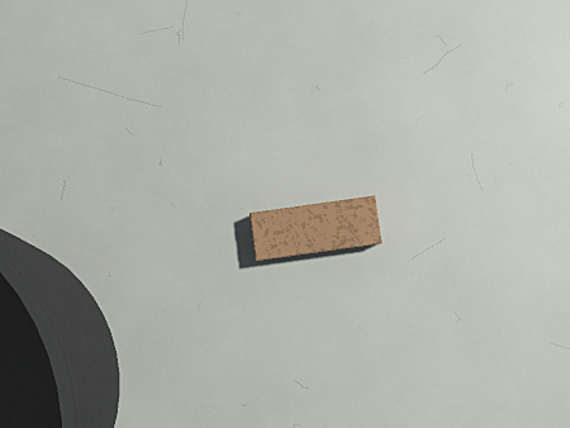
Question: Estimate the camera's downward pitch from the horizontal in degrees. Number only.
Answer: 85

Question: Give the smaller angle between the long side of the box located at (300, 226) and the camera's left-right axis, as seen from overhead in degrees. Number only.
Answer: 8

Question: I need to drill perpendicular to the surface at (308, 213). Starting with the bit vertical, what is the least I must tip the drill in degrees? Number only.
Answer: 1

